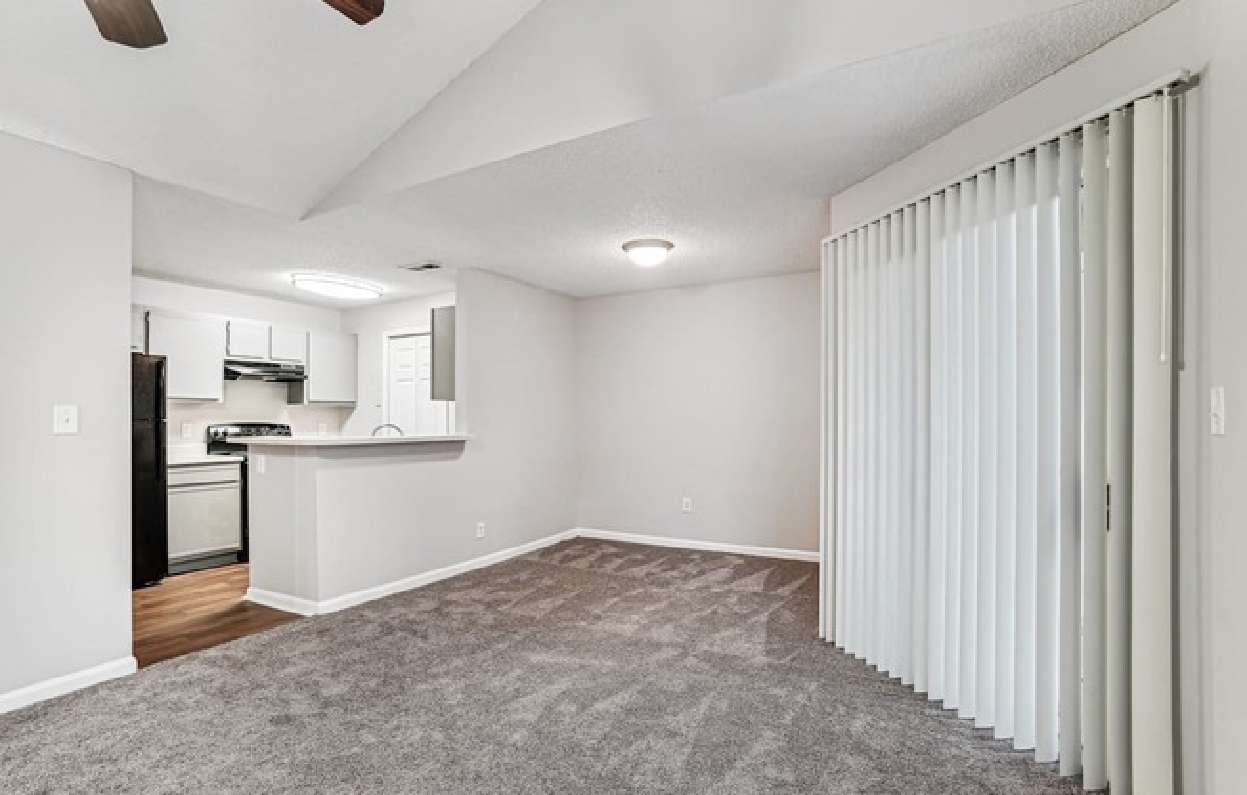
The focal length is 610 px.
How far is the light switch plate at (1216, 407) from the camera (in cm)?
151.8
